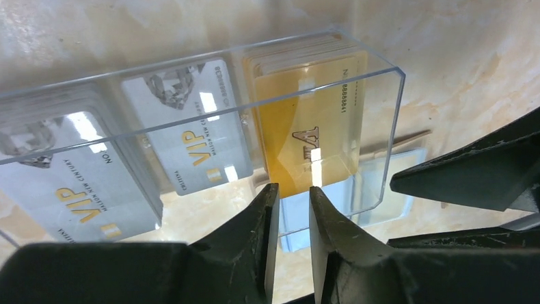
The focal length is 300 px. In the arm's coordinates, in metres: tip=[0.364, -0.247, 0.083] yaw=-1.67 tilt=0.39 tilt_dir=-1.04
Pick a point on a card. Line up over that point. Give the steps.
Card: at (199, 148)
Where the gripper would land: (276, 161)
Gap right in the image: about -0.041 m
Gap up in the image: about -0.001 m
Image right, in the arm's axes = (cos(yaw), sin(yaw)) = (cos(-1.67), sin(-1.67)) = (-0.099, -0.995)
Image up, in the arm's axes = (-sin(yaw), cos(yaw)) = (0.995, -0.099)
Move = gap right * image right + gap up * image up = -0.041 * (-0.099, -0.995) + (-0.001) * (0.995, -0.099) = (0.003, 0.041) m
Target = tip + move = (0.364, -0.247) + (0.003, 0.041) = (0.367, -0.206) m
Length of the move = sqrt(0.003^2 + 0.041^2) = 0.041 m
Lined up before moving (within 0.02 m)? 0.041 >= 0.02, so no
